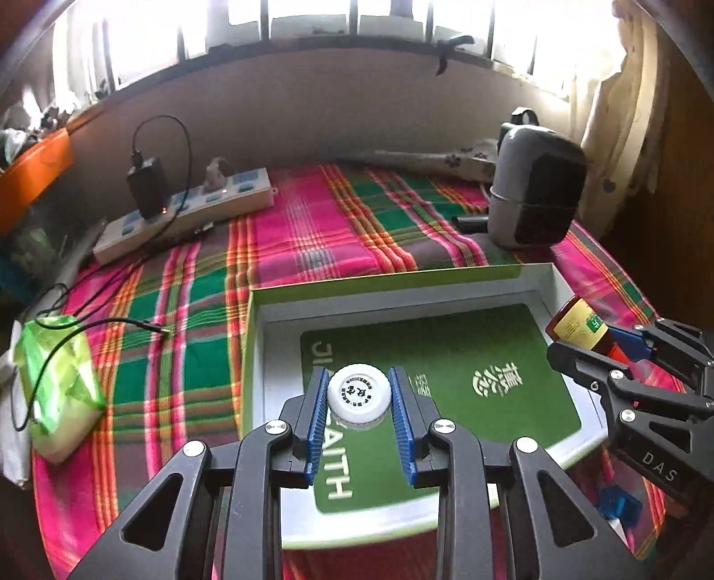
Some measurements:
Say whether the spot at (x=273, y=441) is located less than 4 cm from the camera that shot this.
Nope.

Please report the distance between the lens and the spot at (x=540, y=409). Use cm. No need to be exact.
15 cm.

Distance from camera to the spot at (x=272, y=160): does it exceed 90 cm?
Nope.

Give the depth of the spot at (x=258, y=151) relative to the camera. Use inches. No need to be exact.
15 in.

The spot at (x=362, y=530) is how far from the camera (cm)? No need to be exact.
11 cm.

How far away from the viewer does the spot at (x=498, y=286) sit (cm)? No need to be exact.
20 cm.

